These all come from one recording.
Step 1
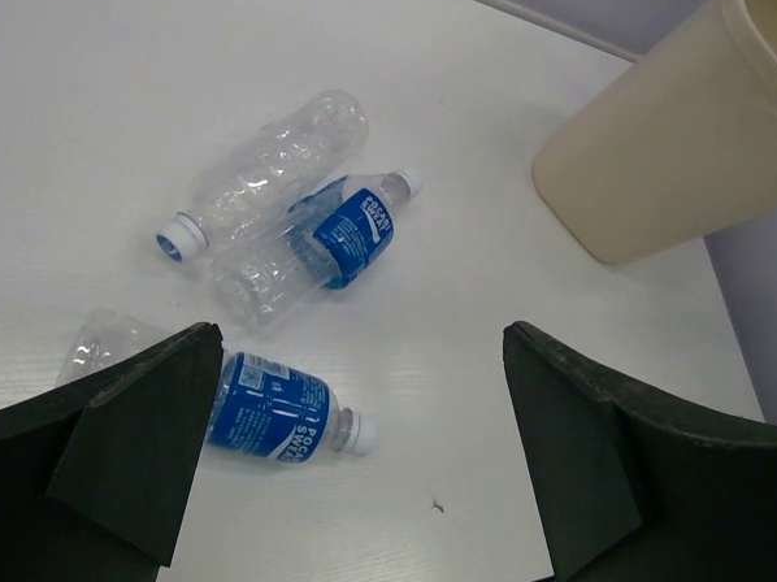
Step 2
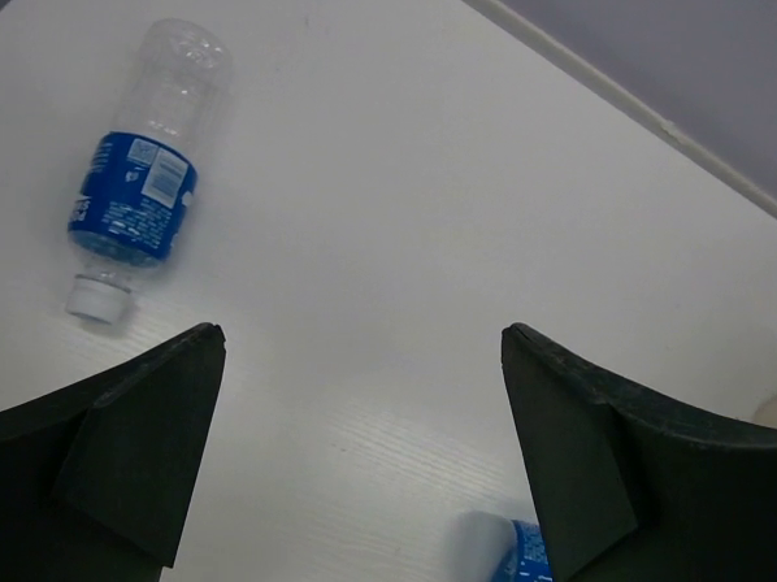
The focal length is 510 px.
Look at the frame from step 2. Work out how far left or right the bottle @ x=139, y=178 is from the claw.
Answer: My estimate is 141 millimeters to the left.
